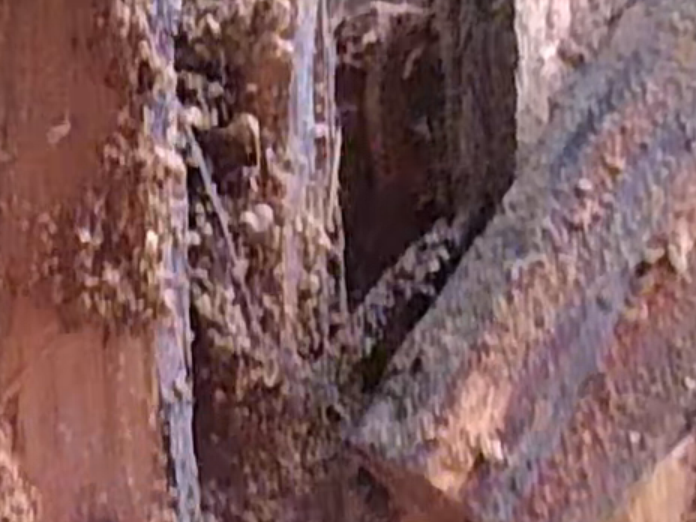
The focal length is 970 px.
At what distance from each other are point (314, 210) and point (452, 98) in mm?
165

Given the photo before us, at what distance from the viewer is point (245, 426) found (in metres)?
0.58

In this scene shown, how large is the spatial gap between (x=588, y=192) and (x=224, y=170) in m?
0.22

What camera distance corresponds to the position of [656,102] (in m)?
0.66

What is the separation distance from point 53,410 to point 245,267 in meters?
0.14

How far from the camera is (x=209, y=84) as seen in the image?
1.931 ft

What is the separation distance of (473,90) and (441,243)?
4.52 inches

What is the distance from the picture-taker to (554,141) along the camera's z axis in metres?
0.64

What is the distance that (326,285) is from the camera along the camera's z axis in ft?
2.00

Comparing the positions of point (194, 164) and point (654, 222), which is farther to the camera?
point (654, 222)

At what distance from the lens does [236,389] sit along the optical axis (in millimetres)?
575

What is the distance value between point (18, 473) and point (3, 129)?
18.5 cm

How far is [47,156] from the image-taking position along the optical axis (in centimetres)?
51.1

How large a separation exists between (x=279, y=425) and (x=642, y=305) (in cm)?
23.1

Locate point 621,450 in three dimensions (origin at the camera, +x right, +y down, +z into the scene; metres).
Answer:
(0.159, 0.114, 0.597)

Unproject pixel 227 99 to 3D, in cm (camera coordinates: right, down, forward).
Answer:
(-7.3, -9.5, 58.8)

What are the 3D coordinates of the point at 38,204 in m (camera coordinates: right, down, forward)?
(-0.165, -0.030, 0.507)

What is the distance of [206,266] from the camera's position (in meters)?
0.57

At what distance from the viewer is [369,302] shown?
61.4 centimetres
